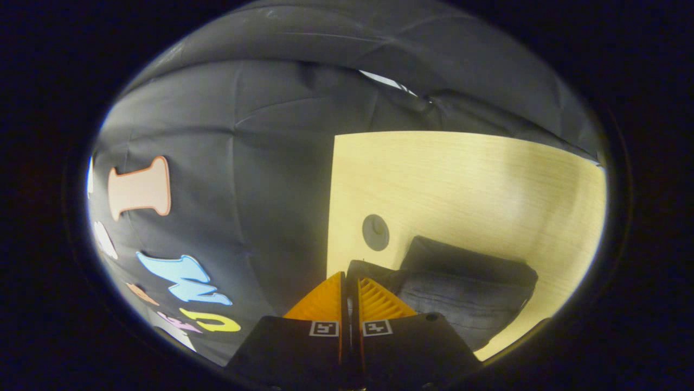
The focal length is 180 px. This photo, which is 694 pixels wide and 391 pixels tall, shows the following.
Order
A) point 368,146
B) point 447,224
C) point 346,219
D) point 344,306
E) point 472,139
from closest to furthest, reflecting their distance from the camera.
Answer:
point 344,306 → point 472,139 → point 447,224 → point 368,146 → point 346,219

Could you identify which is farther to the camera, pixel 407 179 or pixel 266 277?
pixel 266 277

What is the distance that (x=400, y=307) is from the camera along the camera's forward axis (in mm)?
81

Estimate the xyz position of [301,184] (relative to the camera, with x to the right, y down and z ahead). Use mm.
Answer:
(-124, -47, 451)

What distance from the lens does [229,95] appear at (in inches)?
10.62

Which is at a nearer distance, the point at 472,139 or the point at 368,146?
the point at 472,139

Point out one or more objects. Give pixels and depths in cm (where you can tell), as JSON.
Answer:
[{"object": "table", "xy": [461, 179], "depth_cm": 14.1}, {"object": "jeans", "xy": [466, 293]}]

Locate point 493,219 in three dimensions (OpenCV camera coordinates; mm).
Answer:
(128, 20, 113)

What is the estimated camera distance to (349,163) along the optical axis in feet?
1.017

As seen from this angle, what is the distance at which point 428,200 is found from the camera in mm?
176

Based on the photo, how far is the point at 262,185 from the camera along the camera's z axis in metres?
0.401

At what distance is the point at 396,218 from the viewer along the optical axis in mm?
221

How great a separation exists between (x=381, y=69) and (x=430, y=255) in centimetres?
41.3

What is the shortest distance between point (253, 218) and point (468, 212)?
0.456 m

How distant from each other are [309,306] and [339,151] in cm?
31.4

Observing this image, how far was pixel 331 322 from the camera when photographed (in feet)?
0.207

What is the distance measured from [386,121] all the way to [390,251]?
435 mm

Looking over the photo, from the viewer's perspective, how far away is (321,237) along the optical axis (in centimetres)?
51.1
